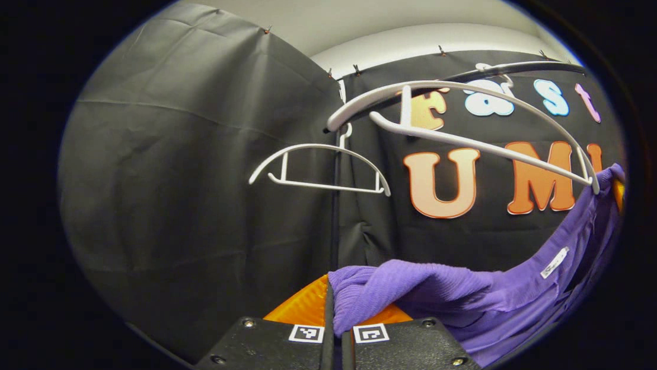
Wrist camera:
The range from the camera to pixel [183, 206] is 327 mm.
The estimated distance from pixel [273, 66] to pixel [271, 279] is 850 mm.
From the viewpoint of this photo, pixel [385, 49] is 1335 mm away.
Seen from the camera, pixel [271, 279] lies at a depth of 475 mm.
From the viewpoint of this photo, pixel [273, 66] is 588 mm away.
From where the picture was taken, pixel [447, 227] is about 628 mm away.
